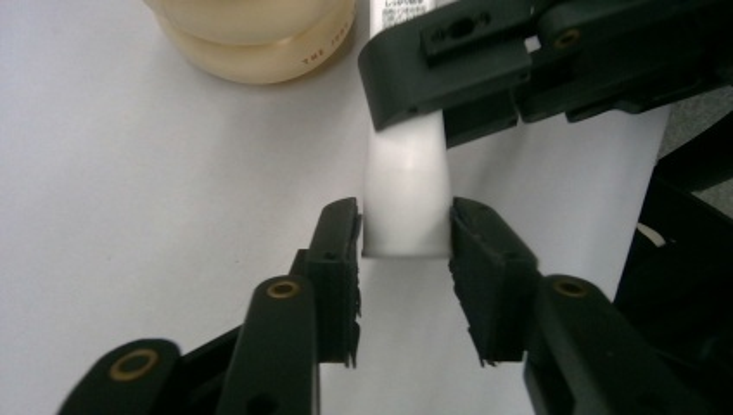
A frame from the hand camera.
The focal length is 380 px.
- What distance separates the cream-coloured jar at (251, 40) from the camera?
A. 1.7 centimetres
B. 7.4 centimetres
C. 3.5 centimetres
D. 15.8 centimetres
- D.
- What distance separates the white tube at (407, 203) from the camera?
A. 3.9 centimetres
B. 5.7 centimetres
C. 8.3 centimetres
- C.
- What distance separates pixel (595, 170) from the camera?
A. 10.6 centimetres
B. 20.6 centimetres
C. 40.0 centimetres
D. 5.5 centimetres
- B.
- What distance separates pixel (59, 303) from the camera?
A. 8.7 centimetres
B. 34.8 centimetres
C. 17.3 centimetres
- C.
